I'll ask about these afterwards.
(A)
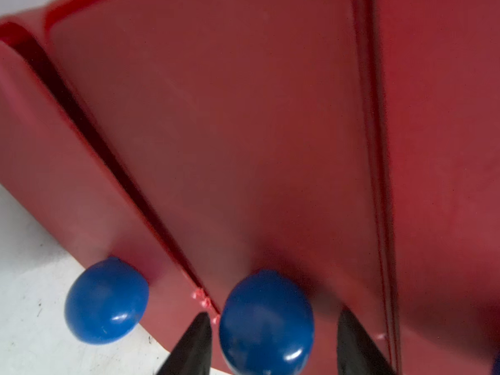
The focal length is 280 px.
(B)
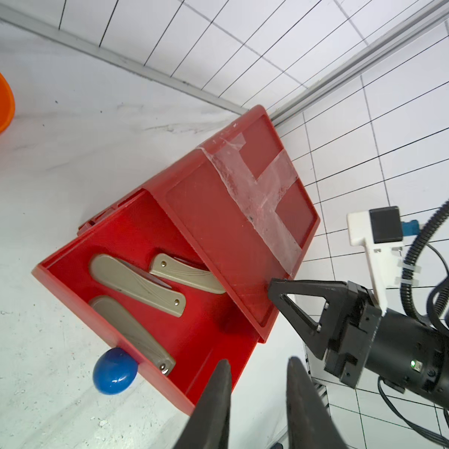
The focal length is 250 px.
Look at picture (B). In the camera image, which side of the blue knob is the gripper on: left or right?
right
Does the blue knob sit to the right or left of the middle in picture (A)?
left
